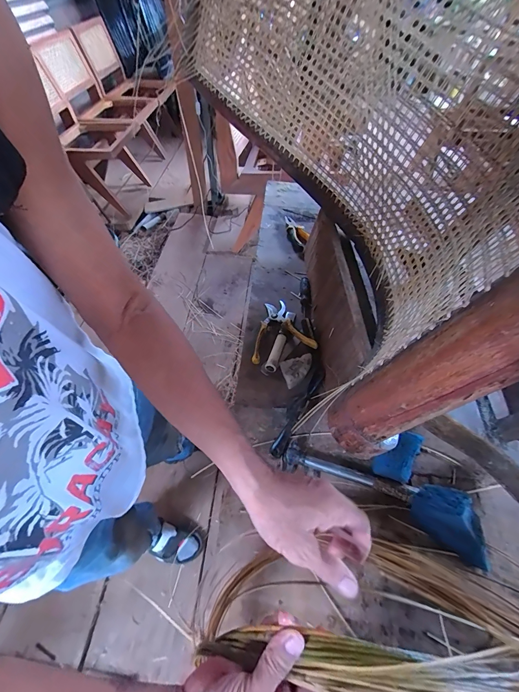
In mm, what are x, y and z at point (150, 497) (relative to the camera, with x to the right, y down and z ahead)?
(-410, 568, 1153)

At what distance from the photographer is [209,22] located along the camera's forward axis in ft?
2.530

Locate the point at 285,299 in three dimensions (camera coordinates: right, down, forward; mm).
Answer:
(66, -118, 774)

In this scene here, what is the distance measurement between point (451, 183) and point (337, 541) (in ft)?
1.705

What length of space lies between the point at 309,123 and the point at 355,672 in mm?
888

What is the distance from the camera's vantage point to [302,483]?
12.53 inches

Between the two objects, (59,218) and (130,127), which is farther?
(130,127)

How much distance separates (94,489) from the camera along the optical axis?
365 millimetres

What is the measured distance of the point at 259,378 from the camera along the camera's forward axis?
63.8cm

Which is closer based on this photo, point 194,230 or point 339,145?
point 339,145

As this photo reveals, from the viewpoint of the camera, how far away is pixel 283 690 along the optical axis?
0.901 ft

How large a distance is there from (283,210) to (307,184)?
25.9cm

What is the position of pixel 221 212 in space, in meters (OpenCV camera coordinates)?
(-0.274, -0.963, 2.216)

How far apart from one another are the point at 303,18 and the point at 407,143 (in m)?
0.383

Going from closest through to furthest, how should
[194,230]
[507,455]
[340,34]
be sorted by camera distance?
[507,455]
[340,34]
[194,230]

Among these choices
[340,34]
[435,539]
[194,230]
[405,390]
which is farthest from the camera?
[194,230]

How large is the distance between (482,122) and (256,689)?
68.9 cm

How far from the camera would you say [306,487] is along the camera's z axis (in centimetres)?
31.3

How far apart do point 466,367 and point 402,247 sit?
1.226 ft

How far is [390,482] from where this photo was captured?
1.678 feet

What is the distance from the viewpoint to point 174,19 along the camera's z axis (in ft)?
2.620

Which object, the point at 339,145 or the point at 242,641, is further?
the point at 339,145

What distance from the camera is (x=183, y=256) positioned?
6.822ft
